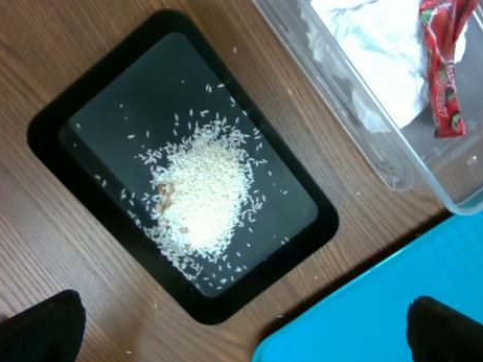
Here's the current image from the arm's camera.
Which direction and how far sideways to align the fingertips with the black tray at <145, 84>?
The horizontal offset in the image from the tool tip to the black tray at <145, 84> is 10.4 cm left.
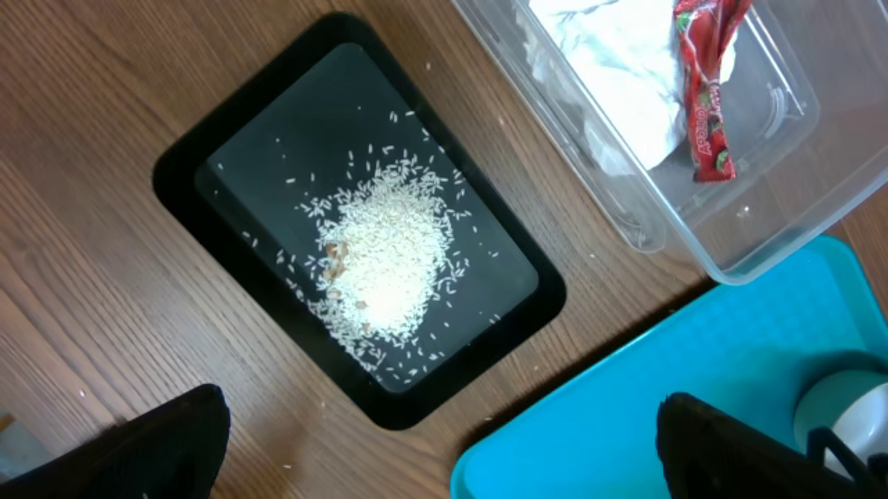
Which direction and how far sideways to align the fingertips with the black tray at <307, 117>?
The horizontal offset in the image from the tool tip to the black tray at <307, 117> is 10.6 cm left.
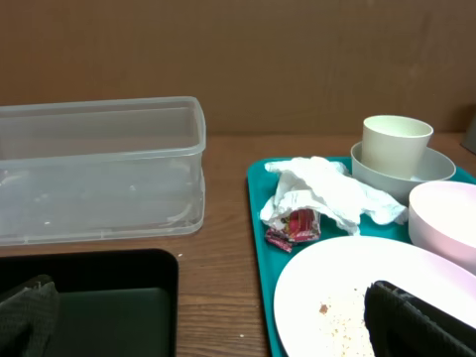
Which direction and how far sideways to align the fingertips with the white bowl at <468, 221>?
The horizontal offset in the image from the tool tip to the white bowl at <468, 221> is 27.5 cm right.
